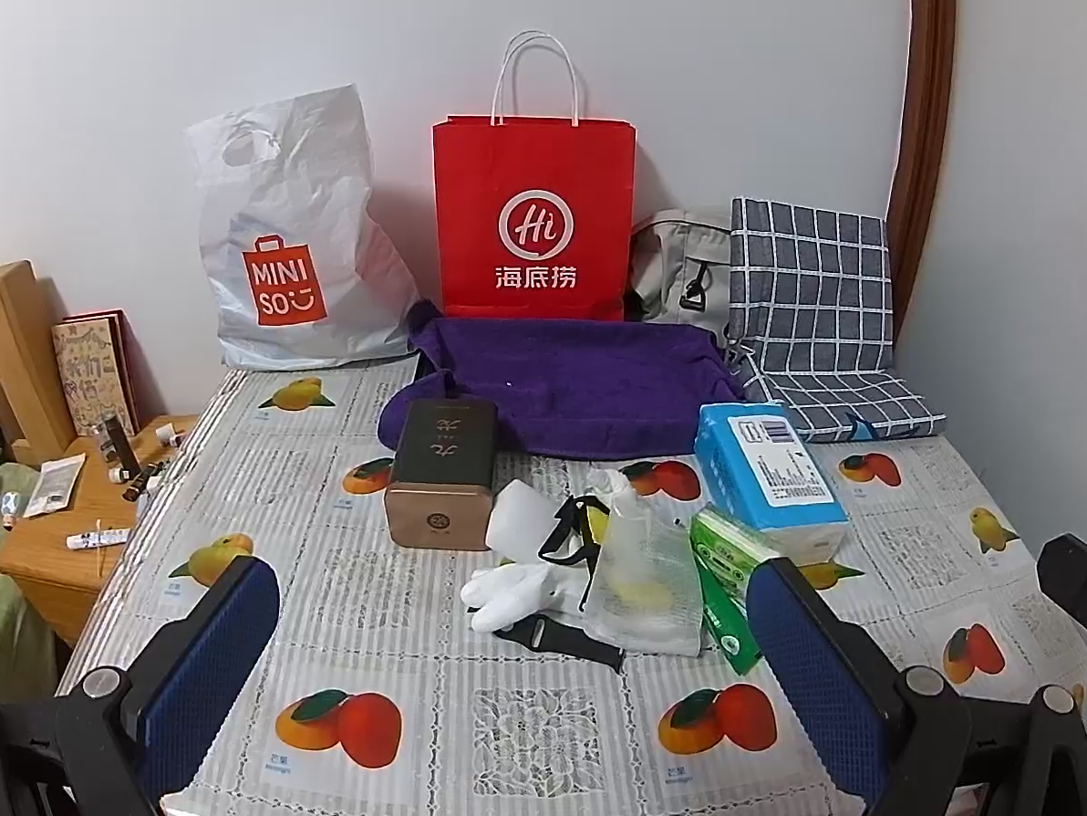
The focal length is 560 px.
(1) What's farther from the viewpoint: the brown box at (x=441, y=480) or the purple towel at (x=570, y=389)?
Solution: The purple towel is more distant.
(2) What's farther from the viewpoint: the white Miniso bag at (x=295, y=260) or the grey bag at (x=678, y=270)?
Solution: The grey bag is more distant.
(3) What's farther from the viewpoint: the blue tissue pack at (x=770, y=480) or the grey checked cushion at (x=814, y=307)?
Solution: The grey checked cushion is more distant.
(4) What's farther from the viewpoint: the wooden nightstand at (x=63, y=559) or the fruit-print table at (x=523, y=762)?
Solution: The wooden nightstand is more distant.
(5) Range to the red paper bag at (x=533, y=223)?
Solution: Roughly 0.624 metres from the viewpoint.
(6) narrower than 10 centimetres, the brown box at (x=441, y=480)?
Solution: Yes.
